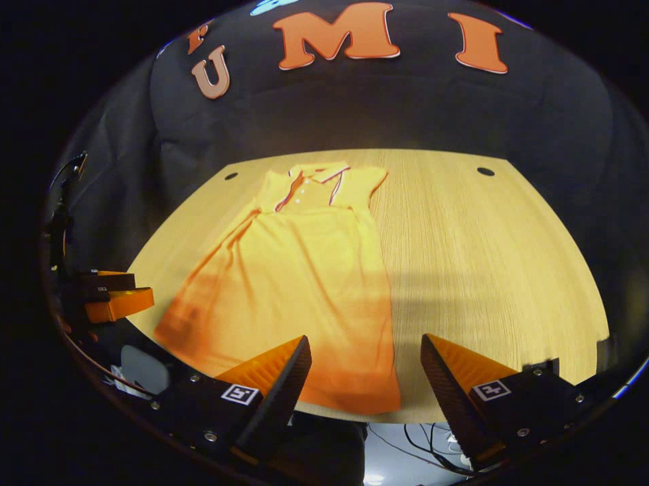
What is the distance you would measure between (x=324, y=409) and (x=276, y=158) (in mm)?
811

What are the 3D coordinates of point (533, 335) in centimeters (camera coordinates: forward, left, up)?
(14.4, -24.6, -13.0)

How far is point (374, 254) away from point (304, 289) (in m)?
0.11

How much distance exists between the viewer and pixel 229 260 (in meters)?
0.35

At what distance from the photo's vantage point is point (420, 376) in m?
0.16

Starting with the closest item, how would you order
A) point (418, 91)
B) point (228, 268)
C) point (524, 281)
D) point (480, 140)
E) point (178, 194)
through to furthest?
point (524, 281), point (228, 268), point (418, 91), point (480, 140), point (178, 194)

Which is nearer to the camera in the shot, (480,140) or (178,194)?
(480,140)

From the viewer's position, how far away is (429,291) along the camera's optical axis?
23.6 centimetres

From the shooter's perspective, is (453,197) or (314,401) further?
(453,197)

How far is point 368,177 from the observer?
0.48 metres

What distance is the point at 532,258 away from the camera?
0.728ft

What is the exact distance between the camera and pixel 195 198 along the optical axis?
0.66m

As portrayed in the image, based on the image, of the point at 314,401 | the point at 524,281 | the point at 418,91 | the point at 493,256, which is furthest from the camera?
the point at 418,91

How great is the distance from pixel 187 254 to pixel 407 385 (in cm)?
47.6

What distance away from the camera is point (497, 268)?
0.23 metres

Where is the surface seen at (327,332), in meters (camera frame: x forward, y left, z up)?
(0.230, 0.000, -0.116)

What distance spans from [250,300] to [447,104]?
2.326 feet

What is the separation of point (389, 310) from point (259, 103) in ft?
2.51

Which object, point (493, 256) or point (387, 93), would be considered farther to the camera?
point (387, 93)

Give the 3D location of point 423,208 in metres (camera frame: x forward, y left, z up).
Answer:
(0.367, -0.181, 0.075)

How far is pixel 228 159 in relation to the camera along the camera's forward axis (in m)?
0.80

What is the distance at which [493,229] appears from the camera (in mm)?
288

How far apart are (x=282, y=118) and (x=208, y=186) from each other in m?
0.38
